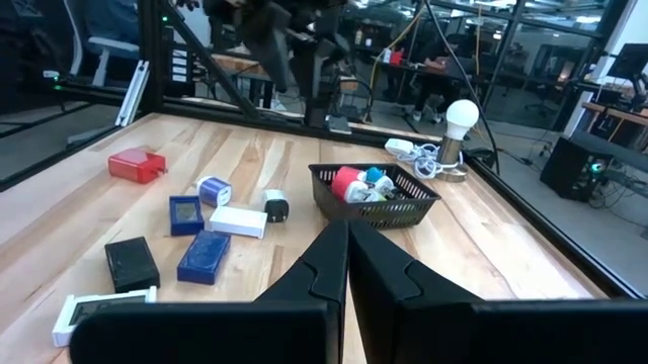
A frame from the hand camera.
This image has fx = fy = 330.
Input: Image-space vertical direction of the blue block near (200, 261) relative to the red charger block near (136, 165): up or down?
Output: down
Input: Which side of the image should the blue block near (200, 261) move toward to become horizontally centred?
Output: right
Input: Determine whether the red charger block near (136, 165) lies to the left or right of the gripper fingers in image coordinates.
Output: left
